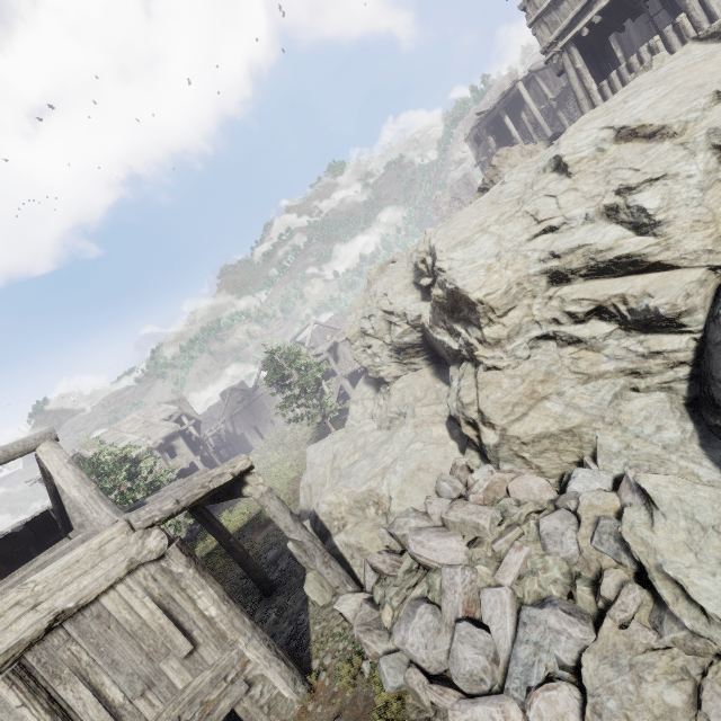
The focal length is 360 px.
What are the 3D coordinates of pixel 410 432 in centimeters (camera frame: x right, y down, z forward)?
(160, 229, 1154)

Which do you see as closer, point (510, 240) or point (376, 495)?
point (510, 240)

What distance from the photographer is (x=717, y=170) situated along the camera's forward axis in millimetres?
5688

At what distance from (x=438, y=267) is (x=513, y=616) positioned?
6833 millimetres

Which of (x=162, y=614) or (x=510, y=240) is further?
(x=510, y=240)

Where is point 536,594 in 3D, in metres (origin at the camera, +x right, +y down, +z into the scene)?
(2.55, 3.39, 5.22)

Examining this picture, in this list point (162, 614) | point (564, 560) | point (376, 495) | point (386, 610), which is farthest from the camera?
point (376, 495)

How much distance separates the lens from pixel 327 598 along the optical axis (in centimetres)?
934

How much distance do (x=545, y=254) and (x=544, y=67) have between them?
3180 cm

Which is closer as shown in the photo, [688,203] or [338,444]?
[688,203]

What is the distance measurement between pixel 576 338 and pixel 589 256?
152cm

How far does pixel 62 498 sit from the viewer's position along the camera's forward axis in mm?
10320

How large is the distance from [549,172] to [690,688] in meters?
8.57

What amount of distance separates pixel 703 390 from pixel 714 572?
2.87 metres

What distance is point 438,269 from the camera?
863 cm

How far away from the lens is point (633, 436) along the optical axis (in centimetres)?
606

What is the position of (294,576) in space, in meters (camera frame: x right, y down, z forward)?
(-2.13, 6.96, 11.62)

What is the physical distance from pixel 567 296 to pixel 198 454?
3344 cm

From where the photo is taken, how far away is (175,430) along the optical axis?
98.5 feet

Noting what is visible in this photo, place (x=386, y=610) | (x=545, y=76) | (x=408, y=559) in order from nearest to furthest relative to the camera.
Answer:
(x=386, y=610), (x=408, y=559), (x=545, y=76)

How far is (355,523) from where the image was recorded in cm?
980

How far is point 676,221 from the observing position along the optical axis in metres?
5.81

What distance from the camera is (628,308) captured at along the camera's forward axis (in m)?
6.32
